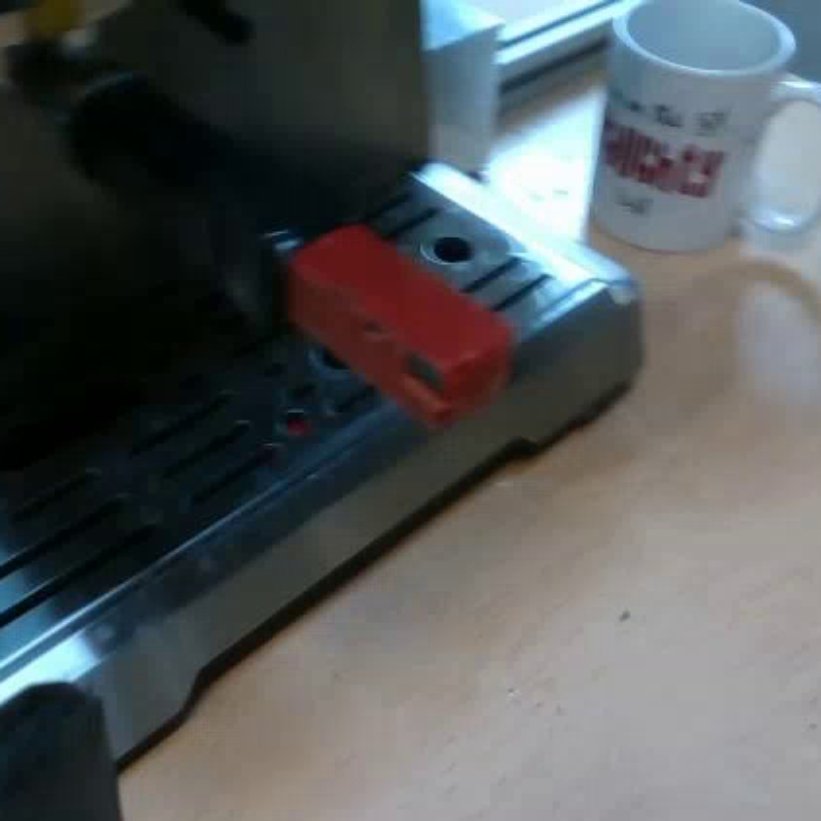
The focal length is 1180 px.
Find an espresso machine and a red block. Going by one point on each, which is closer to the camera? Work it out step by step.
Espresso machine: pixel (71, 214), depth ≈ 40.3 cm
Red block: pixel (401, 321), depth ≈ 22.3 cm
Compare the depths: 22.3 < 40.3
Answer: red block
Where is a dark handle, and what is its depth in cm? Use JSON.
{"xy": [158, 137], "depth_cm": 25.4}
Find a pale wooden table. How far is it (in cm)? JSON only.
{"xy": [713, 584], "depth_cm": 43.5}
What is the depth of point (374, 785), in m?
0.37
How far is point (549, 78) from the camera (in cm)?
67.0
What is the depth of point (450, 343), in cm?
22.1
